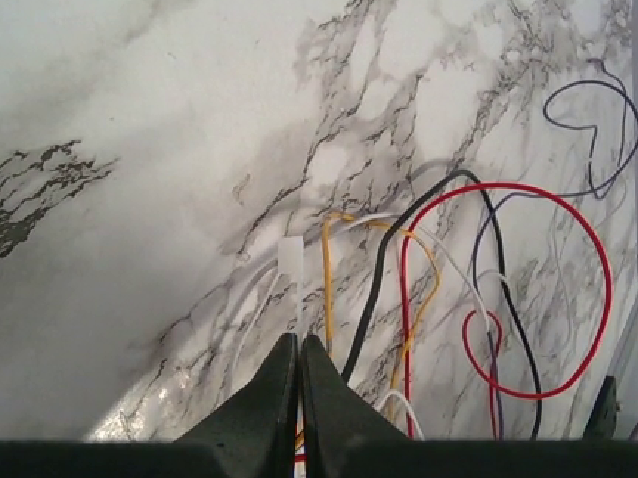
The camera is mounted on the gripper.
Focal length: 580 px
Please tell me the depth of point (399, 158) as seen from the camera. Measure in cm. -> Around 23.0 cm.
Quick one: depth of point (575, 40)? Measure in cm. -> I'd say 40.6 cm.
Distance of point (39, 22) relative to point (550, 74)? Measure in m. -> I get 0.327 m.
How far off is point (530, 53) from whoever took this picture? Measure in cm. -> I'd say 34.0 cm.
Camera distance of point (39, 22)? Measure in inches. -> 4.6 in from the camera.
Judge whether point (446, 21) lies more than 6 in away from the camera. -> Yes.
